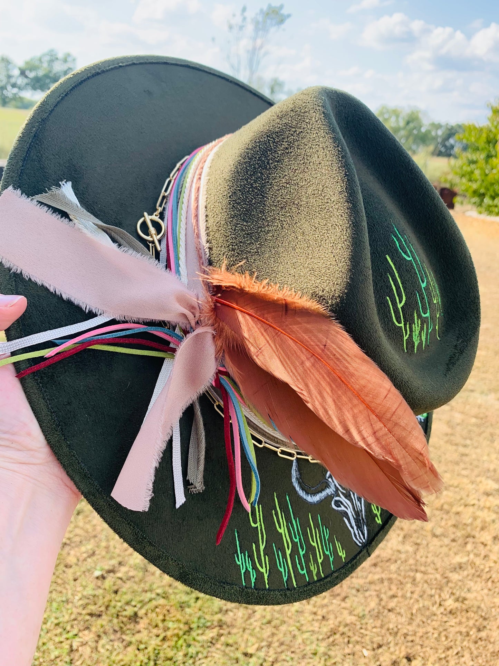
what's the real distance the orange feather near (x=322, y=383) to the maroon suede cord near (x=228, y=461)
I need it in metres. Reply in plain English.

The actual distance between the orange feather near (x=322, y=383) and the maroon suede cord near (x=228, y=461) is close to 0.086 m.

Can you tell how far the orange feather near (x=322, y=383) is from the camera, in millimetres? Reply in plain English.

The orange feather near (x=322, y=383) has a depth from the camera of 325 mm.

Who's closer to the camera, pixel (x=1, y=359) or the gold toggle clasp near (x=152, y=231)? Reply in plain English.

Of pixel (x=1, y=359) and the gold toggle clasp near (x=152, y=231), the camera is closer to pixel (x=1, y=359).

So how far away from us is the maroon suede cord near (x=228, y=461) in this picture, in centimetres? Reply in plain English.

Relative to the camera, the maroon suede cord near (x=228, y=461) sits at a depth of 36.9 cm.

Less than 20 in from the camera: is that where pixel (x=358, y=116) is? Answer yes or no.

yes

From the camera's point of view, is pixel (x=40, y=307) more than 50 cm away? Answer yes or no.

no

